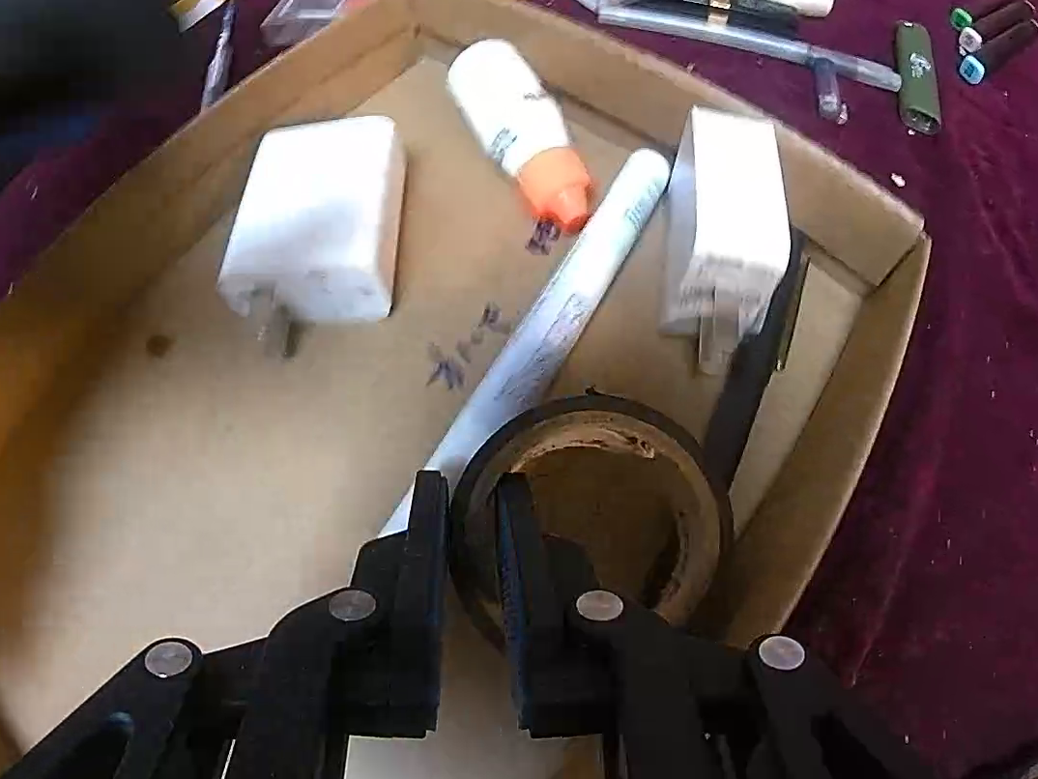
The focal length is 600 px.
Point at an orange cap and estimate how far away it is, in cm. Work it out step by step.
Location: (554, 180)
Endpoints: (540, 153), (578, 228)
Apparent span = √((578 - 540)² + (228 - 153)²) = 84 px
True span ≈ 2.5 cm
Depth = focal length × true span / apparent span = 600 × 2.5 / 84 = 17.9 cm
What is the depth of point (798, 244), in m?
0.159
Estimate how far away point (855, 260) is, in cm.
15.0
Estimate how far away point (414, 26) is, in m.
0.218
